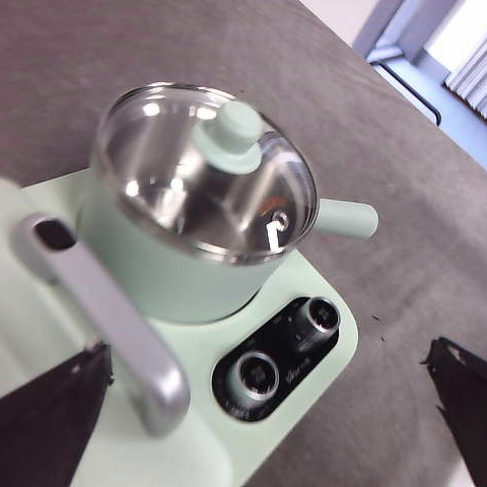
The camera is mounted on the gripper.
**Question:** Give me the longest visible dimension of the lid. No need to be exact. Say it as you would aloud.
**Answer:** Fifteen centimetres.

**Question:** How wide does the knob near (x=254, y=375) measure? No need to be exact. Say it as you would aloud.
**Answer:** Four centimetres.

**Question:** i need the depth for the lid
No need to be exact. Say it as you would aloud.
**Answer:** Thirty centimetres.

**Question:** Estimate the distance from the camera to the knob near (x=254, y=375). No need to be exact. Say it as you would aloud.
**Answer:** Thirty-two centimetres.

